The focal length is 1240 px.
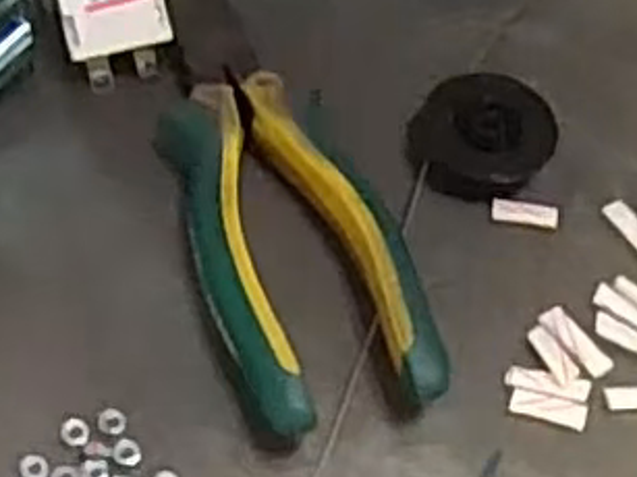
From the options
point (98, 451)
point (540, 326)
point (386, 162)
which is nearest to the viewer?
point (98, 451)

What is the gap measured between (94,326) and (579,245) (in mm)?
138

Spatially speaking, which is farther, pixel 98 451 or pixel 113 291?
pixel 113 291

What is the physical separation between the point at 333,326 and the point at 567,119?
107mm

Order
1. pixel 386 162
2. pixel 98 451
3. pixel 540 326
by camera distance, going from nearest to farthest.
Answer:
pixel 98 451
pixel 540 326
pixel 386 162

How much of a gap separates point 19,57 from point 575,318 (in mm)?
173

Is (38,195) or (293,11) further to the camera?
(293,11)

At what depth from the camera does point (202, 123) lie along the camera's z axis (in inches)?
13.54

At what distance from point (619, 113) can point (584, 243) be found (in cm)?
5.6

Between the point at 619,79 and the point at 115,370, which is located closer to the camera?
the point at 115,370

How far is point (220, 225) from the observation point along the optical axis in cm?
32.7

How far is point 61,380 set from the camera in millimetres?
318

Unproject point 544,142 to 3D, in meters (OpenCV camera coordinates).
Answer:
(0.065, -0.028, 0.361)

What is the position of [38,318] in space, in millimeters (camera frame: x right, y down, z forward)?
(-75, 21, 329)

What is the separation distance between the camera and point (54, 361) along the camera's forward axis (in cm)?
32.1

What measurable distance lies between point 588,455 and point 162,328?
0.12m

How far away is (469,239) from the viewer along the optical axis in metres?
0.35

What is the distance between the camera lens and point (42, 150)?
0.36 metres

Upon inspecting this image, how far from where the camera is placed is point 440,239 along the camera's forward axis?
0.35 metres

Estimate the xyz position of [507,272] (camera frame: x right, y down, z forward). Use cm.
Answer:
(5.2, 0.9, 34.7)

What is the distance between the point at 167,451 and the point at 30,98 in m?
0.12

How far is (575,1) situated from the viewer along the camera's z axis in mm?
412

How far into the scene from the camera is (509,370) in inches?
12.95
